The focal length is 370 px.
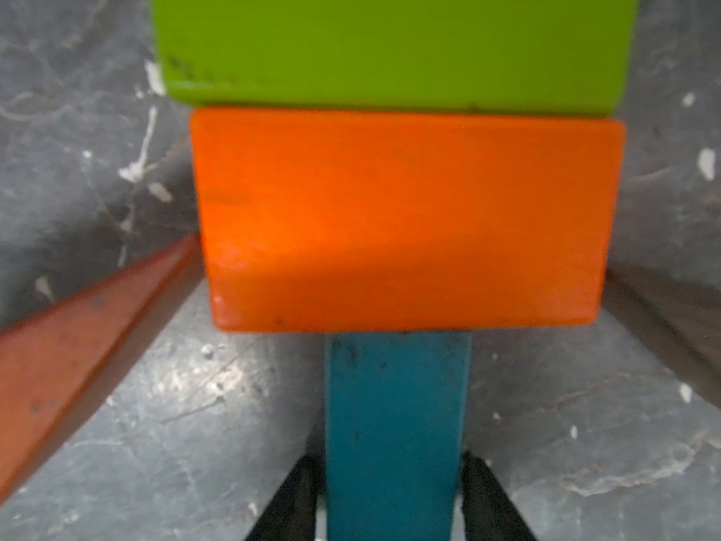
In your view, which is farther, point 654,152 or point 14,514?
point 14,514

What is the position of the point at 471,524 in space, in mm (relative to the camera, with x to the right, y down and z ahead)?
(25, 53, 81)

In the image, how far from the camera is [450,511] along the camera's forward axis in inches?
3.42

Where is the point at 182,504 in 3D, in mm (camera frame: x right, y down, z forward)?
(-44, 55, 100)

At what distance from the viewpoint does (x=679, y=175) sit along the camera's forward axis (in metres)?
0.08

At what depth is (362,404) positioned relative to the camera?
0.261ft

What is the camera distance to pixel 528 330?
0.09 m

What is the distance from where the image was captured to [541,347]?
3.50 inches

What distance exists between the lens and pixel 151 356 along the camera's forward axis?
89 mm

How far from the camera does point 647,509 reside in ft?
0.34

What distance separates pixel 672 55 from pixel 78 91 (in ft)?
0.39

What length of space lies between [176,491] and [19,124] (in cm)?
8.3

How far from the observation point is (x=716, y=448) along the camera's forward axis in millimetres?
98

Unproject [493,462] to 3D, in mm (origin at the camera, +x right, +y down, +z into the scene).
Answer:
(36, 48, 98)

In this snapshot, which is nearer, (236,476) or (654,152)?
(654,152)

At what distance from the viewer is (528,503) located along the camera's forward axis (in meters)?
0.10

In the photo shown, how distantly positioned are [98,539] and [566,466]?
124 mm

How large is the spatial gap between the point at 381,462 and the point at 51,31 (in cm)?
10.2

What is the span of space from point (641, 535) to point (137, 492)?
0.466 feet
